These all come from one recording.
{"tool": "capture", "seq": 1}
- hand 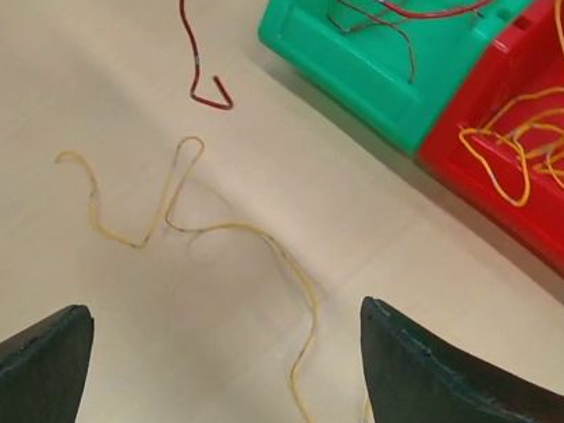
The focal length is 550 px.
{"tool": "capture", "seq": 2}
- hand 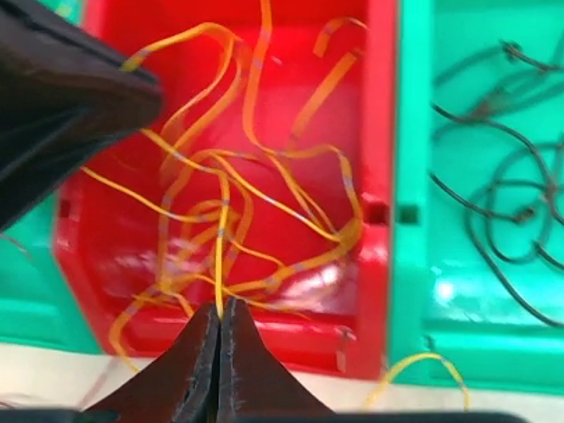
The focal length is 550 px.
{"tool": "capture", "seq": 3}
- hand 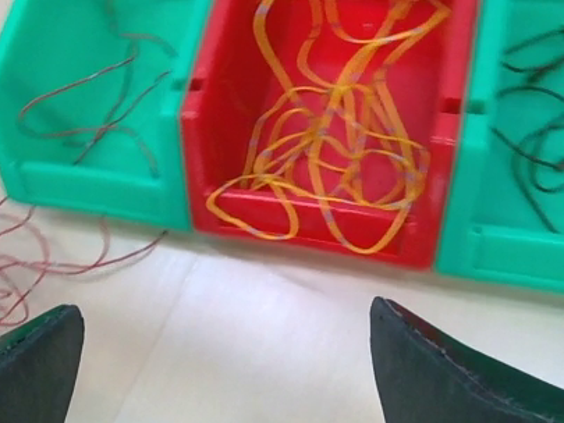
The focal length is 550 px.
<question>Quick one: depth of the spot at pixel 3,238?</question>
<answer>34.2 cm.</answer>
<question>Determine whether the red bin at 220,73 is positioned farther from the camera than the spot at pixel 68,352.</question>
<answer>Yes.</answer>
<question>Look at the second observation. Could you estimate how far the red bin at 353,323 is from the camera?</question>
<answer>20.6 cm.</answer>
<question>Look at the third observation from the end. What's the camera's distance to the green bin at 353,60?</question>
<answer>30.4 cm.</answer>
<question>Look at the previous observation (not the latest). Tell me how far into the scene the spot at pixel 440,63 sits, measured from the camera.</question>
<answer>26.2 cm.</answer>
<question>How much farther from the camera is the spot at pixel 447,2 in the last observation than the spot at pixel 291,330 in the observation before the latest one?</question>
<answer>10.6 cm.</answer>
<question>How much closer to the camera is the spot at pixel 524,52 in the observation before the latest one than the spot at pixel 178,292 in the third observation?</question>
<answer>5.0 cm.</answer>
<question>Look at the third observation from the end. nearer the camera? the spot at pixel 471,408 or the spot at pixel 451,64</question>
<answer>The spot at pixel 471,408.</answer>
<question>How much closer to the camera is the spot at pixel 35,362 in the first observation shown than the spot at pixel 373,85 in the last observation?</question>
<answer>20.9 cm.</answer>
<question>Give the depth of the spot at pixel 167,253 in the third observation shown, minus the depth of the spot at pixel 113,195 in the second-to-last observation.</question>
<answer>9.7 cm.</answer>
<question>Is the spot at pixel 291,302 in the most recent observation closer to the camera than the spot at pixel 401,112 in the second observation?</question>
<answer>No.</answer>
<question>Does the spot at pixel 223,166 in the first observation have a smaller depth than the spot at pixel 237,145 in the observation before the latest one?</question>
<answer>No.</answer>
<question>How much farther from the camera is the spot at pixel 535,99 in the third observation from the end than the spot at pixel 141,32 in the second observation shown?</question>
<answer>8.9 cm.</answer>
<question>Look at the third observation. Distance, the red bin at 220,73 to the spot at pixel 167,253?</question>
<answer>11.0 cm.</answer>
